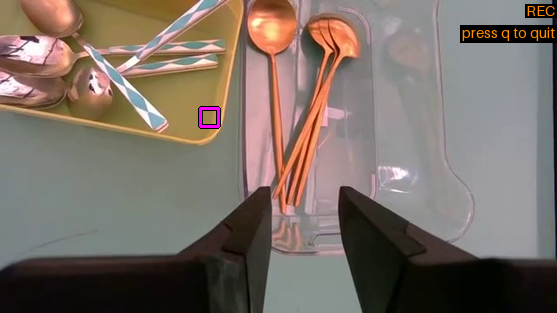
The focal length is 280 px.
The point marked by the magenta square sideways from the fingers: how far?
Left: 7.2 cm.
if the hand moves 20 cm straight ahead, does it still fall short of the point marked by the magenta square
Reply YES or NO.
NO.
